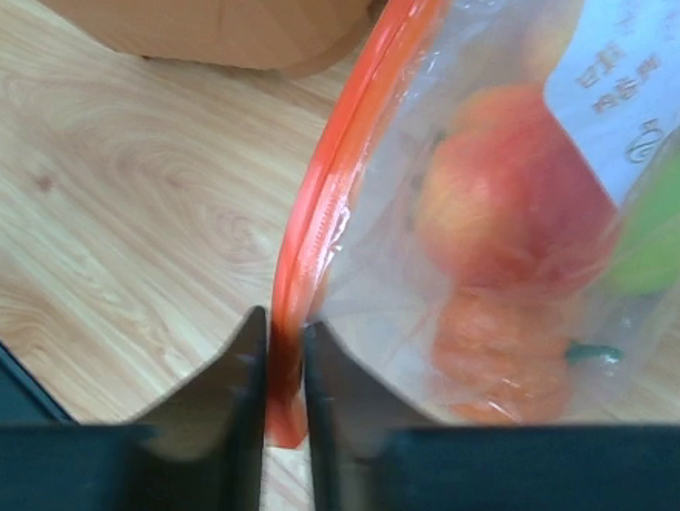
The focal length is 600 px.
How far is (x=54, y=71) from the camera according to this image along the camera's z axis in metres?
0.49

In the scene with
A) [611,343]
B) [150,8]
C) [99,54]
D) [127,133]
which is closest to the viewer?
[611,343]

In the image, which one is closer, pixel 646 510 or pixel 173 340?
pixel 646 510

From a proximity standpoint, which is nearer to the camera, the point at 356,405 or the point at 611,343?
the point at 356,405

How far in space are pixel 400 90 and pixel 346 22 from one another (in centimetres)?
26.2

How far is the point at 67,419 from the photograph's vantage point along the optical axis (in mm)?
396

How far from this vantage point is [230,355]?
106 mm

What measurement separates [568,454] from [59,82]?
0.54m

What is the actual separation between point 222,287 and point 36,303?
0.532ft

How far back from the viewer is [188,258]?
395 mm

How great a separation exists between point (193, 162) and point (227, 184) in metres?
0.04

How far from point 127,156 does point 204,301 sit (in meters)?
0.14

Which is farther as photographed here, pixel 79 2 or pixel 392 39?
pixel 79 2

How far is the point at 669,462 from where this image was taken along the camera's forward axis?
3.5 cm

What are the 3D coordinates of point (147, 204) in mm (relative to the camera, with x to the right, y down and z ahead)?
(-138, -37, 419)

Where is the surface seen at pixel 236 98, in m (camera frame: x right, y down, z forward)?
(-0.073, -0.111, 0.414)

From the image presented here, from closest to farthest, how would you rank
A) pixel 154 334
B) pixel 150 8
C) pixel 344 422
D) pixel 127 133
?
pixel 344 422, pixel 150 8, pixel 154 334, pixel 127 133

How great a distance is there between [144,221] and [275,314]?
32.0 cm

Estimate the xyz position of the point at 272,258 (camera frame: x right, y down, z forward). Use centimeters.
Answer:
(-4.3, 0.2, 37.2)

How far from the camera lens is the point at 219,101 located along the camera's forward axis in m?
0.42

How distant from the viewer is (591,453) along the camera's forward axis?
0.04 metres

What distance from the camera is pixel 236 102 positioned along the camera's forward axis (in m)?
0.41

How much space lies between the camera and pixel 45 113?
0.48 m
